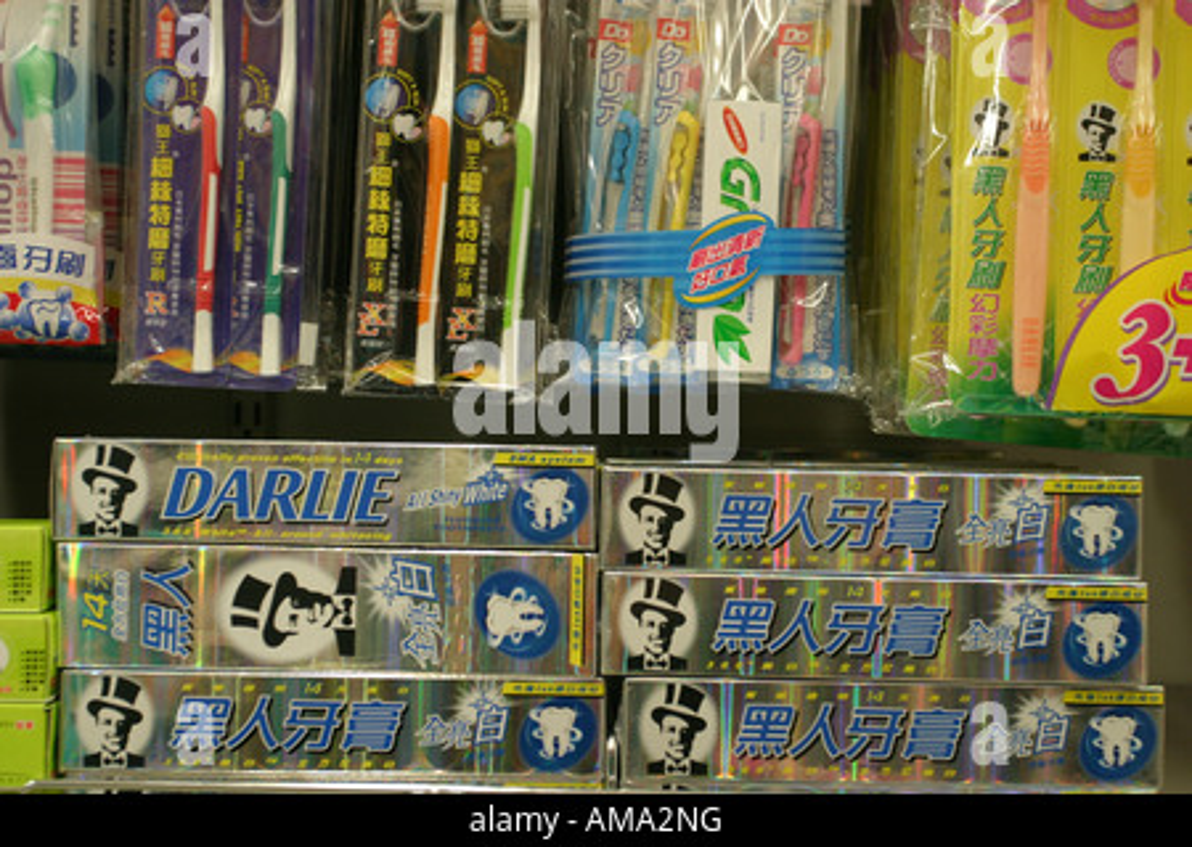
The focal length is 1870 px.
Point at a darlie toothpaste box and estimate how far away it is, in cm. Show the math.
Pixel: (888, 737)
Edges: (618, 731), (1158, 742)
Span in pixels = sqrt((1158 - 618)**2 + (742 - 731)**2) = 540 px
True span ~ 19.6 cm
Distance = focal length * true span / span in pixels = 1870 * 19.6 / 540 = 67.9 cm
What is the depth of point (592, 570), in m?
0.678
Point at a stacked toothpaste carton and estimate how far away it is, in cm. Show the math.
Pixel: (878, 628)
Edges: (602, 612), (1142, 644)
Span in pixels = sqrt((1142 - 602)**2 + (644 - 612)**2) = 541 px
True span ~ 19.6 cm
Distance = focal length * true span / span in pixels = 1870 * 19.6 / 541 = 67.7 cm
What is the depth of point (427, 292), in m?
0.693
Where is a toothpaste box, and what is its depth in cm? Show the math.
Pixel: (324, 493)
Edges: (54, 488), (594, 498)
Span in pixels = sqrt((594 - 54)**2 + (498 - 488)**2) = 540 px
True span ~ 19.5 cm
Distance = focal length * true span / span in pixels = 1870 * 19.5 / 540 = 67.5 cm
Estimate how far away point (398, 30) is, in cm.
69.9
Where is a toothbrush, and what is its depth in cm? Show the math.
Pixel: (801, 221)
Edges: (790, 363), (814, 70)
Span in pixels = sqrt((814 - 790)**2 + (363 - 70)**2) = 294 px
True span ~ 11.0 cm
Distance = focal length * true span / span in pixels = 1870 * 11.0 / 294 = 70.0 cm
